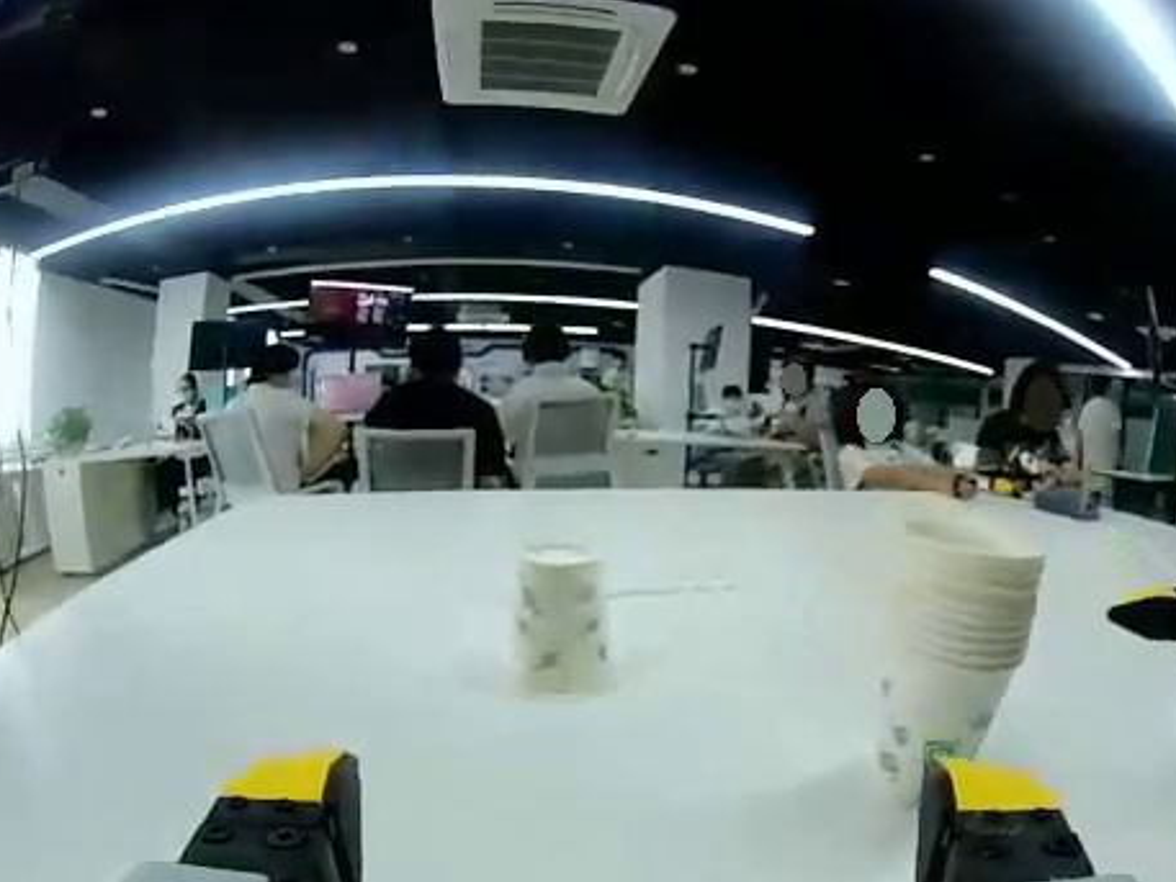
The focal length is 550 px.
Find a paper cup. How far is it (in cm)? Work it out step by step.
Location: (559, 600)
Edges: (515, 621), (606, 621)
Apparent size = 606 - 515 = 91 px
True size ≈ 5.4 cm
Distance from the camera = focal length × true size / apparent size = 550 × 5.4 / 91 = 32.6 cm
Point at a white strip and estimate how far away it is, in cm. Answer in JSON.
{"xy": [943, 273], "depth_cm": 423.4}
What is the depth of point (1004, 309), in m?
4.565
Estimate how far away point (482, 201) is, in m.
3.812
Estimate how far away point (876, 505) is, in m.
1.098
